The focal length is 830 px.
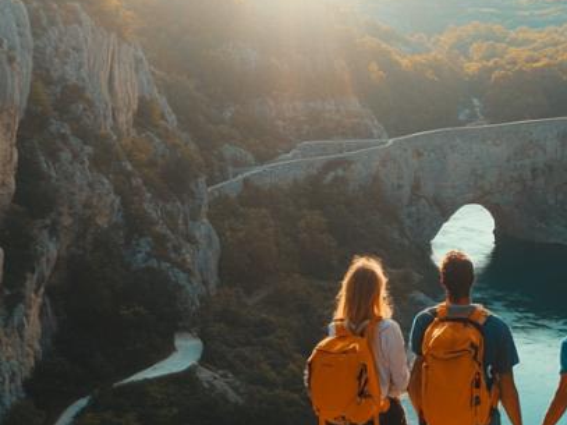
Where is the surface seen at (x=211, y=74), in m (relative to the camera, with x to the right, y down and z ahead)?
(-4.14, -8.70, 58.16)

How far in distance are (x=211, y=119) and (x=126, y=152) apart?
60.5 feet

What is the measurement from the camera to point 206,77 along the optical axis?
58.1 metres

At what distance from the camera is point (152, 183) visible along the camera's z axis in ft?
117

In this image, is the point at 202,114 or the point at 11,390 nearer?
the point at 11,390

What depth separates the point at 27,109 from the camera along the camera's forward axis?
30.6 m

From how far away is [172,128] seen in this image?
42002mm

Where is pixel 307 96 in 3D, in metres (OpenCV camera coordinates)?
(2.06, -8.00, 61.40)

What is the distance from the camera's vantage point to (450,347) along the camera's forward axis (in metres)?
5.61

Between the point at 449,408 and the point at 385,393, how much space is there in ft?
2.14

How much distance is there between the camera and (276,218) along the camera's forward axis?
1751 inches

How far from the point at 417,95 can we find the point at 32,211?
1868 inches

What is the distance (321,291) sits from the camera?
38687mm

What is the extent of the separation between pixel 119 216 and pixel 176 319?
4230 mm

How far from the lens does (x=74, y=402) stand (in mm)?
25709

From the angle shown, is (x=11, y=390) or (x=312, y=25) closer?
(x=11, y=390)

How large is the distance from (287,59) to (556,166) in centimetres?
2059

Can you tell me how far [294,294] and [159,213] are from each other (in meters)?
7.00

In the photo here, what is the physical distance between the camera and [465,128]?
193ft

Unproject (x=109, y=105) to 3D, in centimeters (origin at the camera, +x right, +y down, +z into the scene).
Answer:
(-646, -405, 3629)

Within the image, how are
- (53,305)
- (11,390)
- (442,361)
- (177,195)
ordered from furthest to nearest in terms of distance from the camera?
(177,195) → (53,305) → (11,390) → (442,361)

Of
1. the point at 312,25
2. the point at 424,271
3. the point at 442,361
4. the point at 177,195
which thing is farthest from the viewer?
the point at 312,25

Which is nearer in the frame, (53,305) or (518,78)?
(53,305)
